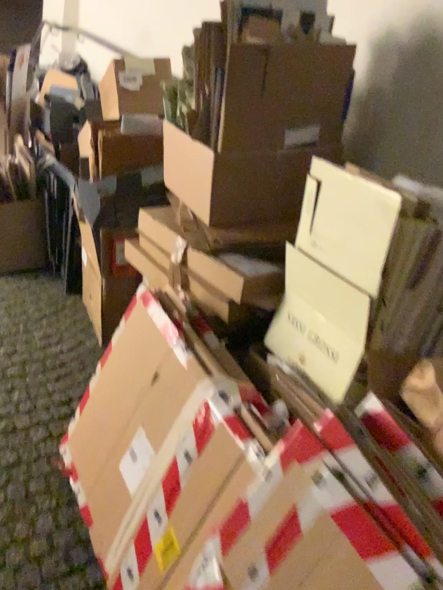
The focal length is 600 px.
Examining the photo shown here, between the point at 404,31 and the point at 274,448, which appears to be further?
the point at 404,31

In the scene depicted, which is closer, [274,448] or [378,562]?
[378,562]

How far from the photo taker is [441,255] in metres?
1.23

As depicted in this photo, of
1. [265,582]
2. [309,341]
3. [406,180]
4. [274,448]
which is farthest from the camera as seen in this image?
[406,180]

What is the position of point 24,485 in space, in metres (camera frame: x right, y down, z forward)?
(-0.57, 0.55, 1.73)

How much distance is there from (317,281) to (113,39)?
3.05 meters

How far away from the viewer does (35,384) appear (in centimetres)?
217

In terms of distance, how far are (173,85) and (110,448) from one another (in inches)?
42.8

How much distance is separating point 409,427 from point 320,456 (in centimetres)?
15

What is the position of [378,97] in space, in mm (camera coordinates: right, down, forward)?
(442, -559, 1725)

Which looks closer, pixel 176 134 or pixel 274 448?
pixel 274 448

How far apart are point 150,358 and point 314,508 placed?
819mm

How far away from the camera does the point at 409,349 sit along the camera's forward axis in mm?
1323

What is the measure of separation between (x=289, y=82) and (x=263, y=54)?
0.31 ft

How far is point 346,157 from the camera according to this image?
1.81 metres

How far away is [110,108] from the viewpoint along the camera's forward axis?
2712 mm

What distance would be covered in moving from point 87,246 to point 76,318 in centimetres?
37

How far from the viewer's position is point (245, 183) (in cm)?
157

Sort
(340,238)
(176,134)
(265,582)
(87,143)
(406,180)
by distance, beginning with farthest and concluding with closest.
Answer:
(87,143) > (176,134) > (406,180) > (340,238) > (265,582)

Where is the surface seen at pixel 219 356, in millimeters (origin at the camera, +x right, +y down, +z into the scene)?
(-4, 157, 1559)

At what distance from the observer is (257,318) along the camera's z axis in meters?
1.60

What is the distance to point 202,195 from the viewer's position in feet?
5.28

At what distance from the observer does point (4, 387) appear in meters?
2.13
